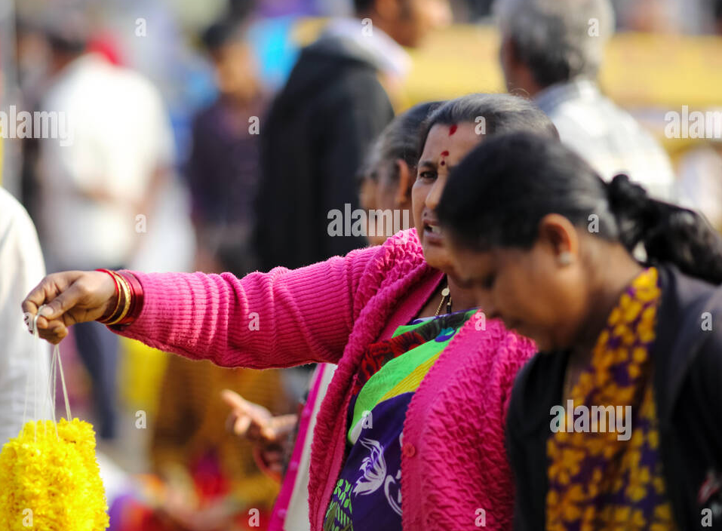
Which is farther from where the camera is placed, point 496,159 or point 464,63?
point 464,63

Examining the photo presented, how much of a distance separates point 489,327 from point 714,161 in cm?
1162

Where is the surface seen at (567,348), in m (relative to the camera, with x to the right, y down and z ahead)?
(0.31, 0.12, 3.88)

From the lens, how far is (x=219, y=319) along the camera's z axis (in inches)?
198

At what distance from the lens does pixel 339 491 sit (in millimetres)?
4782

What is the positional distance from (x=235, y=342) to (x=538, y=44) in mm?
3330

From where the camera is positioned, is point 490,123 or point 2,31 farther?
point 2,31

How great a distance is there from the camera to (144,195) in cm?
1535

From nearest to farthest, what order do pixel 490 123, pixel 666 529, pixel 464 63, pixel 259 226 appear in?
pixel 666 529
pixel 490 123
pixel 259 226
pixel 464 63

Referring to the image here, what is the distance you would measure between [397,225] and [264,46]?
40.2 ft

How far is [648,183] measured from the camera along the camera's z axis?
7.81m

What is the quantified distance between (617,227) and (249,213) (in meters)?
11.5

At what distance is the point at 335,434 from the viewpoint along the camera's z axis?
4935 millimetres

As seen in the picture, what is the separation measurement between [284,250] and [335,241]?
0.66m

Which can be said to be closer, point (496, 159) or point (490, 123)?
point (496, 159)

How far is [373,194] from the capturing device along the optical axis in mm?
6761

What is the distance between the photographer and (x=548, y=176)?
3661 mm

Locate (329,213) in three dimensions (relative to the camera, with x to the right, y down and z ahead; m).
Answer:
(-0.11, -0.18, 8.95)

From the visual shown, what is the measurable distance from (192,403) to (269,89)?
25.6 ft

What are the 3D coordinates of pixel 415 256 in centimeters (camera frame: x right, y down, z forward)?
(11, -2, 506)

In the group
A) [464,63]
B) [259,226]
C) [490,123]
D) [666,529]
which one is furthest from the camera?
[464,63]

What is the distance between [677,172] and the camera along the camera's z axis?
52.5ft

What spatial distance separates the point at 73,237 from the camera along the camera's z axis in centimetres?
1485
